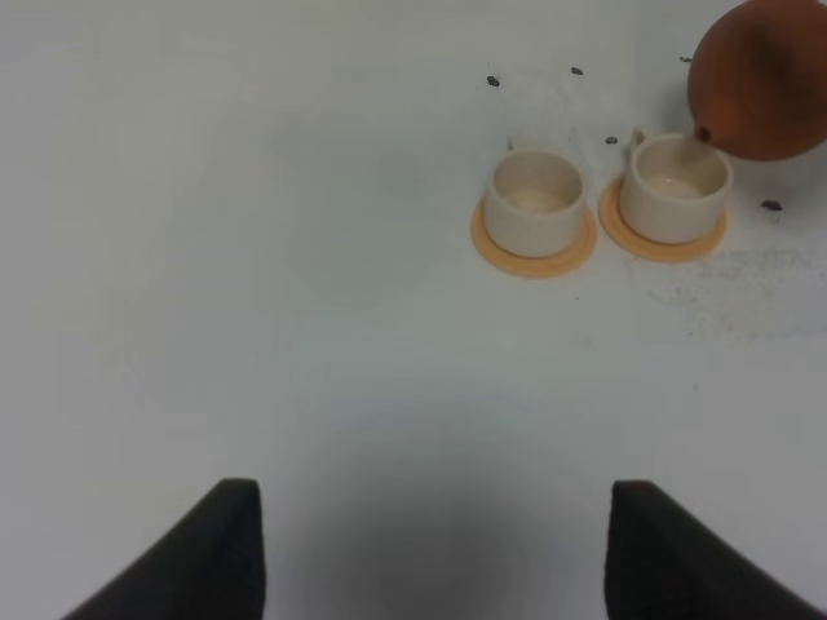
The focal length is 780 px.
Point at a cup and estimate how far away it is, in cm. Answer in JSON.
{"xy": [653, 209], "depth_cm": 43.2}
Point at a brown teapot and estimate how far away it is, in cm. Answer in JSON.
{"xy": [759, 63], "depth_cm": 38.4}
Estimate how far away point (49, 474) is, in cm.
36.8
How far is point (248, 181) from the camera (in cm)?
48.5
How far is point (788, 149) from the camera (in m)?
0.409
